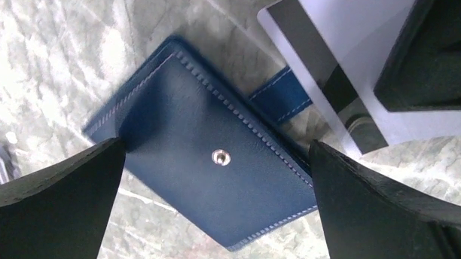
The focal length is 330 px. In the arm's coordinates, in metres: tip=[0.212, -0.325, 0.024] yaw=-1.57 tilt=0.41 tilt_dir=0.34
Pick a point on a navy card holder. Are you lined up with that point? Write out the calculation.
Navy card holder: pixel (212, 157)
Going straight down, the gripper lands at: (215, 144)
Gap right in the image ≈ -0.001 m
Gap up in the image ≈ -0.007 m
Image right, in the arm's axes = (cos(yaw), sin(yaw)) = (cos(-1.57), sin(-1.57)) = (0.001, -1.000)
Image up, in the arm's axes = (-sin(yaw), cos(yaw)) = (1.000, 0.001)
Move = gap right × image right + gap up × image up = -0.001 × (0.001, -1.000) + (-0.007) × (1.000, 0.001) = (-0.007, 0.001) m
New position = tip + move = (0.212, -0.325) + (-0.007, 0.001) = (0.205, -0.324) m
Distance to move = √((-0.007)² + 0.001²) = 0.007 m
Lined up (within 0.02 m)? 0.007 < 0.02, so yes
